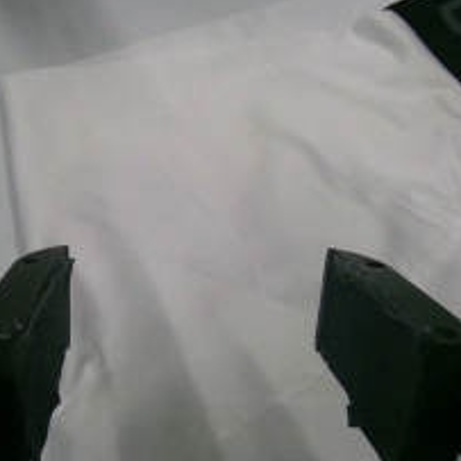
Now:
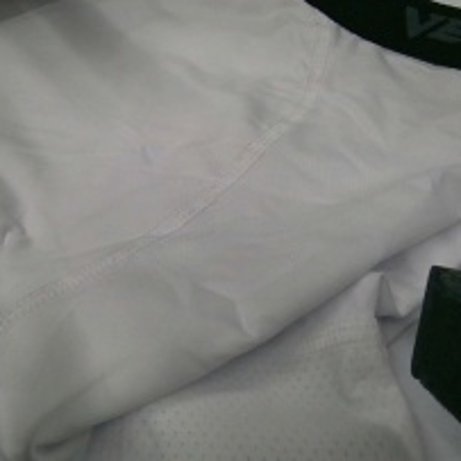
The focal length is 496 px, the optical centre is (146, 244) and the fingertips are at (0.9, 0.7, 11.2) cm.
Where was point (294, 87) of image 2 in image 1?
[440, 207]
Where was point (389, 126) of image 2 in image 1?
out of view
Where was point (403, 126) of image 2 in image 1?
out of view
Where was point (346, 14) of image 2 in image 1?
out of view
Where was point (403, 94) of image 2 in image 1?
out of view
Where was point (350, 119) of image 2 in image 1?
out of view
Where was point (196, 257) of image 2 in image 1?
[313, 451]
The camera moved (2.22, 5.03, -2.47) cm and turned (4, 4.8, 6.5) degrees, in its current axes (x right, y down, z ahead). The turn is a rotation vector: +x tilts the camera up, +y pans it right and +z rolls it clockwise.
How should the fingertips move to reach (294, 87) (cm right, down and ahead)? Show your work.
Same point in image 1: (440, 207)
Lens distortion: small
With the camera's turn undone = (440, 207) rotated by (-4, -4.8, -6.5) degrees = (381, 213)
Shift in y = 213 − 87 = 126 px
Pixels from centre = 213 − 244 = -31 px
Depth = (focal length × move down − pixels from centre × move ahead) ÷ shift = (496 × 5.03 − (-31) × (-2.47)) ÷ 126 = (2494.88 − 76.57) ÷ 126 = 2418.31 ÷ 126 = 19.2 cm
Right of the camera = (x − centre x) × depth ÷ focal length = (294 − 146) × 19.2 ÷ 496 = 5.7 cm
Down from the camera = (y − centre y) × depth ÷ focal length = (87 − 244) × 19.2 ÷ 496 = -6.1 cm
From the fingertips = (right, down, depth) − fingertips = (5.7, -6.1, 19.2) − (0.9, 0.7, 11.2) = (4.8, -6.8, 8.0) cm
Would the fingertips close on that exact spot? no
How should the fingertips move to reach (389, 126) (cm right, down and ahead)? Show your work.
Same point in image 1: out of view, so can't triangulate
Estimated depth ≈ 16.1 cm
Right of the camera = (x − centre x) × depth ÷ focal length = (389 − 146) × 16.1 ÷ 496 = 7.9 cm
Down from the camera = (y − centre y) × depth ÷ focal length = (126 − 244) × 16.1 ÷ 496 = -3.8 cm
From the fingertips = (right, down, depth) − fingertips = (7.9, -3.8, 16.1) − (0.9, 0.7, 11.2) = (7.0, -4.5, 4.9) cm
Would the fingertips close on that exact spot? no
